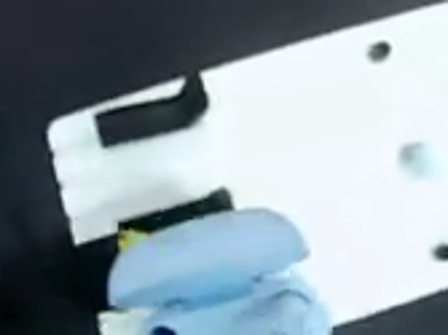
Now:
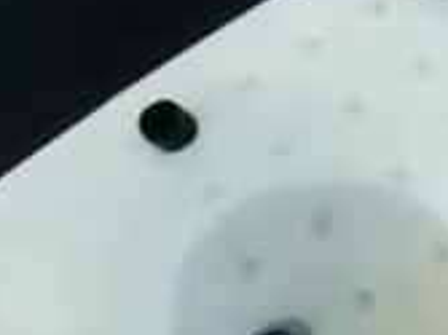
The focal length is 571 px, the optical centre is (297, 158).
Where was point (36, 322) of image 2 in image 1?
[291, 126]
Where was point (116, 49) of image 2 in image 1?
[346, 5]
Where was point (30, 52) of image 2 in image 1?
out of view
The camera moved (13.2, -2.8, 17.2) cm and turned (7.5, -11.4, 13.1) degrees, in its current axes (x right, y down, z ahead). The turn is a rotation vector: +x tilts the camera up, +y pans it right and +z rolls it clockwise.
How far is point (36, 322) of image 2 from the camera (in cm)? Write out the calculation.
Match in image 1: (291, 126)
Lens distortion: too large to triangulate
Depth by eye: about 14.1 cm
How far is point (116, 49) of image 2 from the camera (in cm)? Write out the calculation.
Match in image 1: (346, 5)
Lens distortion: too large to triangulate
Depth by eye: about 16.1 cm
